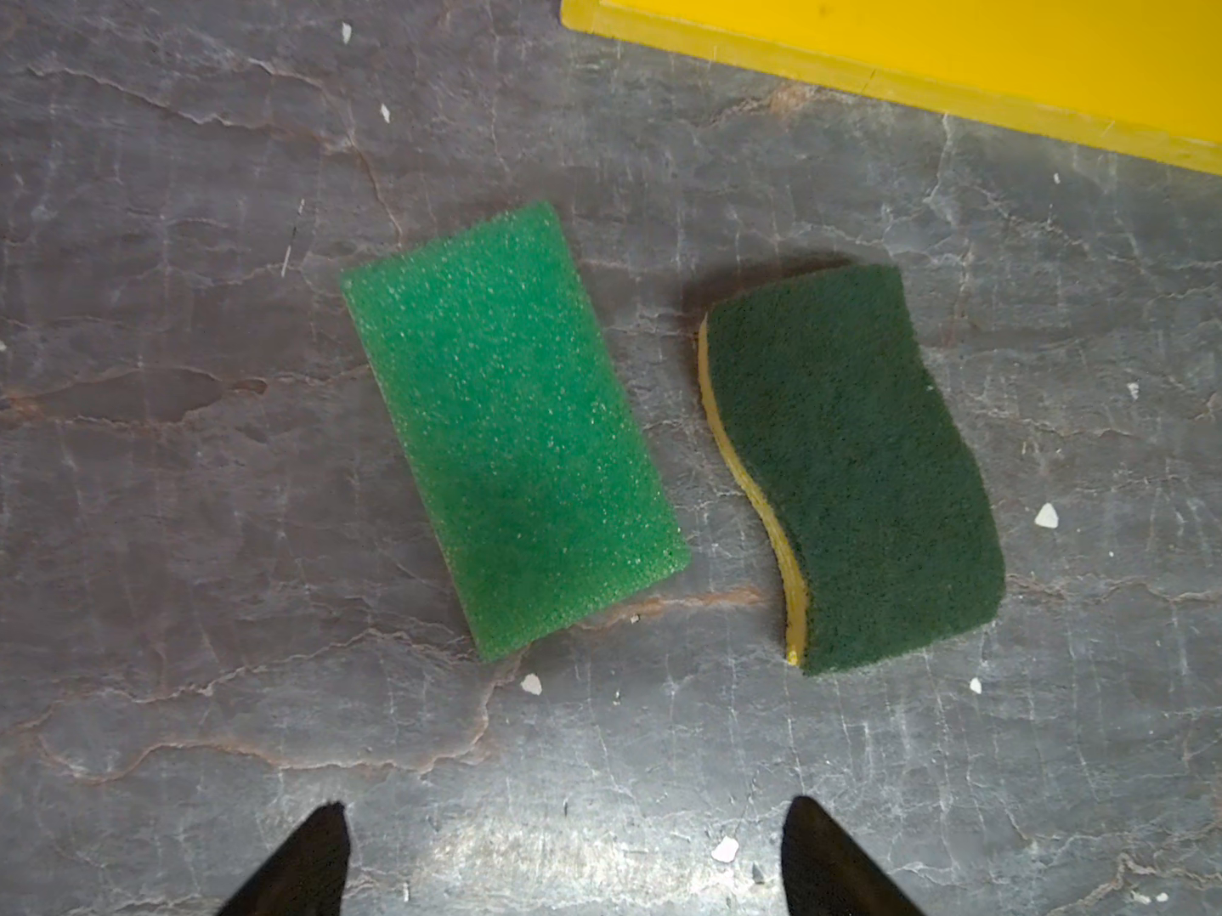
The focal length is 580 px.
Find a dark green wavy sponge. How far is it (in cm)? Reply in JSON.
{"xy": [845, 451], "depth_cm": 17.4}
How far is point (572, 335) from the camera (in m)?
0.172
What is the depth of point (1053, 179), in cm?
21.7
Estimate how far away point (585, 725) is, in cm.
18.3
